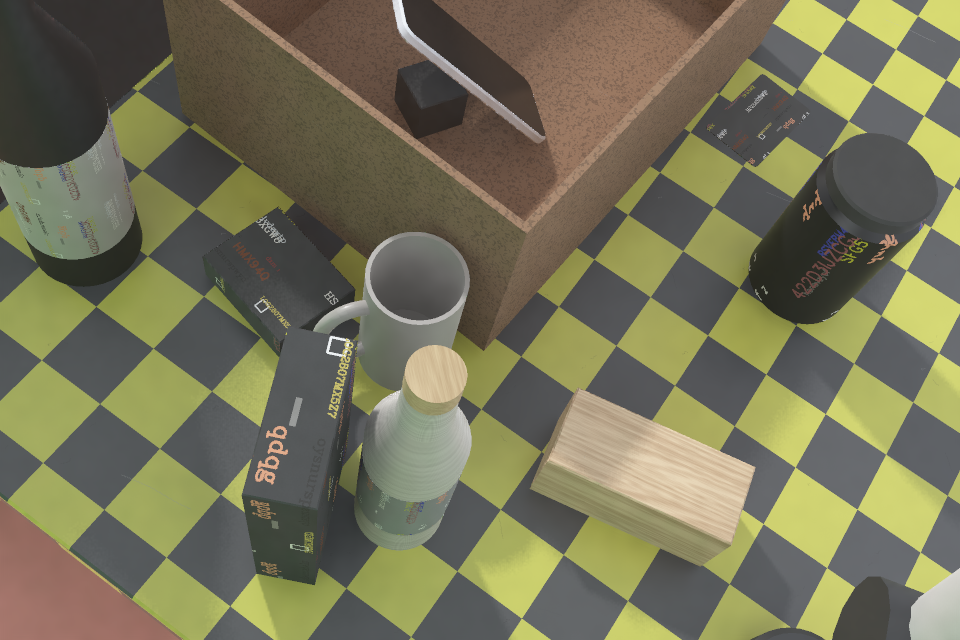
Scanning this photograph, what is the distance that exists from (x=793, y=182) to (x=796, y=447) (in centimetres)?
23.3

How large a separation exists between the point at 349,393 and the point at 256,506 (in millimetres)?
90

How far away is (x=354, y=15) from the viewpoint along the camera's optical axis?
88.6 cm

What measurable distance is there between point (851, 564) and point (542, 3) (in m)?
0.52

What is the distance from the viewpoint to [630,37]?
92.0 cm

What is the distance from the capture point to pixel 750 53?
0.93 meters

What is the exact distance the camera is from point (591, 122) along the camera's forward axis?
87.4cm

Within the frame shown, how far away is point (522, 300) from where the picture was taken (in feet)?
2.53

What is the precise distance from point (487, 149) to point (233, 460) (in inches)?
12.45

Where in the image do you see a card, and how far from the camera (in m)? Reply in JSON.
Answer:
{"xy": [758, 120], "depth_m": 0.903}

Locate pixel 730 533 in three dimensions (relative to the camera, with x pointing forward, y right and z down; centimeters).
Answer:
(67.5, 15.9, 13.5)

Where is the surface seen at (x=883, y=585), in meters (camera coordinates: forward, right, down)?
(0.528, 0.200, 0.131)

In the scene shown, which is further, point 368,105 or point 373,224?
point 373,224

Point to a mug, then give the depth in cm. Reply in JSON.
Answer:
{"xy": [408, 291], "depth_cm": 74.9}

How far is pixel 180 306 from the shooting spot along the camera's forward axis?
0.76 metres

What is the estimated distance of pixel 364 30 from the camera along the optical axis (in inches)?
34.68

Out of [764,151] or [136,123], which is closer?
[136,123]

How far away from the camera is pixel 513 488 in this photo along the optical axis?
2.403ft

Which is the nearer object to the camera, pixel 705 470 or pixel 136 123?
pixel 705 470
